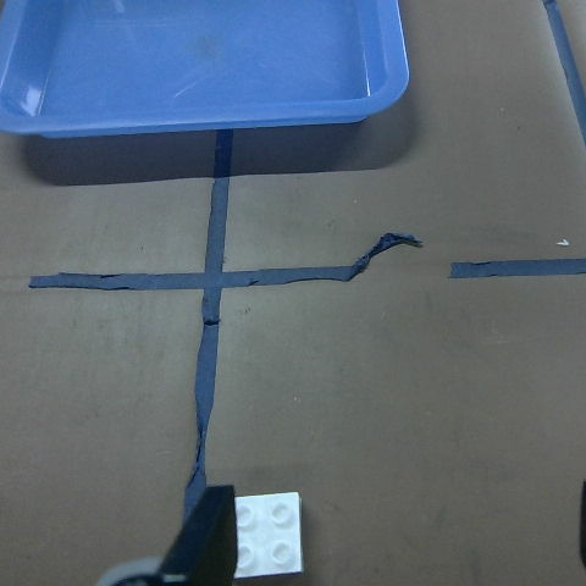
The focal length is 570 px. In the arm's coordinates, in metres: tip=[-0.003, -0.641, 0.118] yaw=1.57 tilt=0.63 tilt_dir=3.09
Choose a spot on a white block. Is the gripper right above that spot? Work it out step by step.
White block: pixel (267, 518)
Spot straight below the gripper: (384, 542)
Gap right in the picture ~ -0.051 m
Gap up in the picture ~ 0.008 m
Picture right, in the arm's axes = (cos(yaw), sin(yaw)) = (cos(1.57), sin(1.57)) = (0.001, 1.000)
Picture up, in the arm's axes = (-sin(yaw), cos(yaw)) = (-1.000, 0.001)
Move = gap right * picture right + gap up * picture up = -0.051 * (0.001, 1.000) + 0.008 * (-1.000, 0.001) = (-0.008, -0.051) m
Target = tip + move = (-0.003, -0.641) + (-0.008, -0.051) = (-0.011, -0.692) m
Length of the move = sqrt((-0.008)**2 + (-0.051)**2) = 0.052 m
Lined up (within 0.02 m)? 0.052 >= 0.02, so no
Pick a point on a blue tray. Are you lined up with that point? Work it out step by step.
Blue tray: pixel (77, 67)
Spot straight below the gripper: (384, 542)
Gap right in the picture ~ -0.203 m
Gap up in the picture ~ 0.305 m
Picture right, in the arm's axes = (cos(yaw), sin(yaw)) = (cos(1.57), sin(1.57)) = (0.001, 1.000)
Picture up, in the arm's axes = (-sin(yaw), cos(yaw)) = (-1.000, 0.001)
Move = gap right * picture right + gap up * picture up = -0.203 * (0.001, 1.000) + 0.305 * (-1.000, 0.001) = (-0.305, -0.203) m
Target = tip + move = (-0.003, -0.641) + (-0.305, -0.203) = (-0.308, -0.844) m
Length of the move = sqrt((-0.305)**2 + (-0.203)**2) = 0.366 m
Lined up (within 0.02 m)? 0.366 >= 0.02, so no
